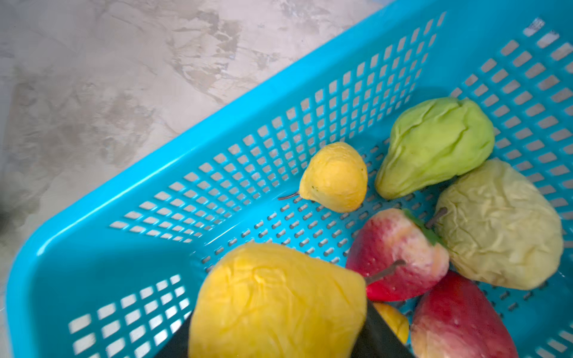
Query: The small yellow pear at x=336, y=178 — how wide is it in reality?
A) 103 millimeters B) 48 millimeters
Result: B
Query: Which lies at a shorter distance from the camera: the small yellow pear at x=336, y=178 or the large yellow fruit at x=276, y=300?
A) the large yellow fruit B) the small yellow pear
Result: A
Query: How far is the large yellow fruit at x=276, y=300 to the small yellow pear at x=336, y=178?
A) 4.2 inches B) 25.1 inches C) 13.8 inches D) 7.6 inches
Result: A
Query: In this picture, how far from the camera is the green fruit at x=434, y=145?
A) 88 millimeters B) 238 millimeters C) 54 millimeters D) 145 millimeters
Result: D
